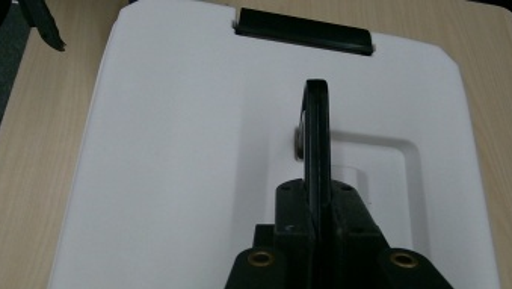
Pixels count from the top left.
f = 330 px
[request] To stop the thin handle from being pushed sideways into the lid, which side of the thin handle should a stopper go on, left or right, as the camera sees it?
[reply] Left.
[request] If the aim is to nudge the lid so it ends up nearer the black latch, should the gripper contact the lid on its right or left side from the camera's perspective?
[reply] Left.
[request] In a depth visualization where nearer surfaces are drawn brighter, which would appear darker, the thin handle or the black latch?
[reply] The black latch.
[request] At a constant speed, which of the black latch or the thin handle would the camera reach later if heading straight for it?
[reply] The black latch.
